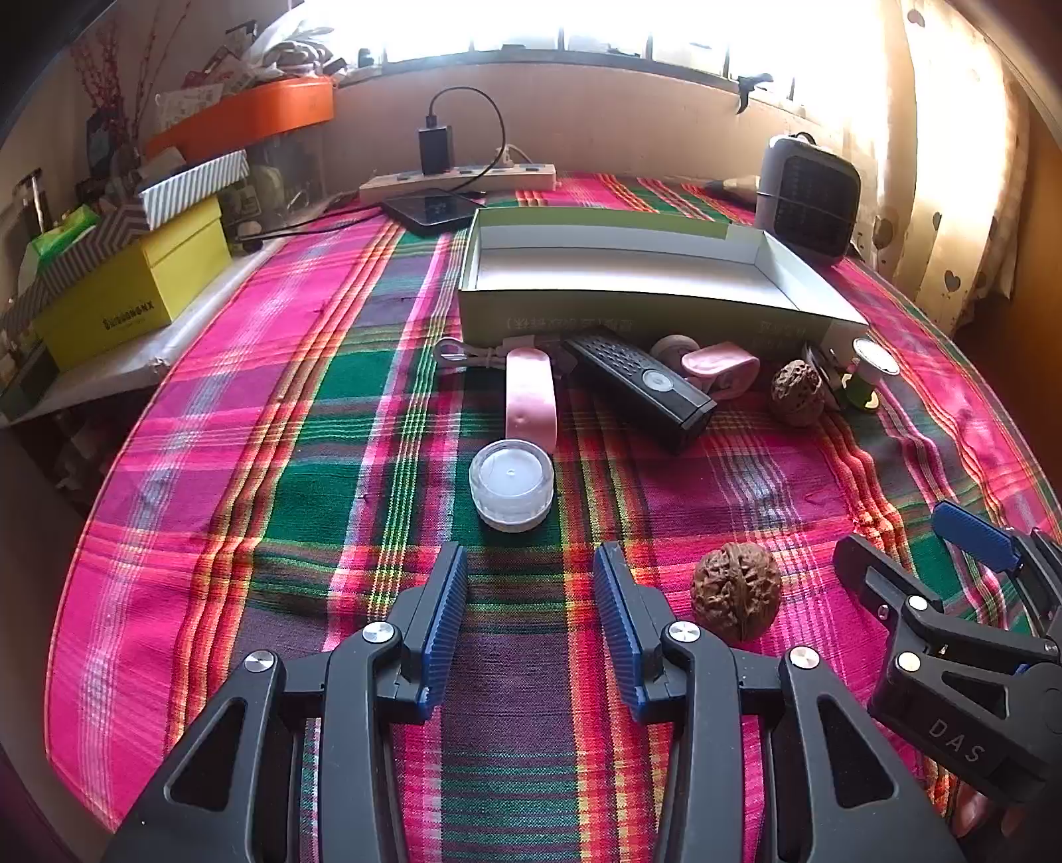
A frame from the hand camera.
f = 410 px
Input: Teleop here, how wide is the pink strap so I can set the jaws? Reply in plain English.
Output: It measures about 0.018 metres.
Input: The plaid tabletop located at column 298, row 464 and the open box: which of them is farther from the lens? Reply in plain English.
Output: The open box, by depth.
Input: What's the 3D distance the black remote located at column 642, row 387 to the plaid tabletop? Reply in plain English.
Output: Somewhere around 0.143 metres.
Input: Of the two, the black remote and the power strip, which one is farther back? Reply in plain English.
Output: The farther one is the power strip.
Input: What is the depth value of the pink strap? Reply in plain English.
Output: I'd estimate 0.146 metres.
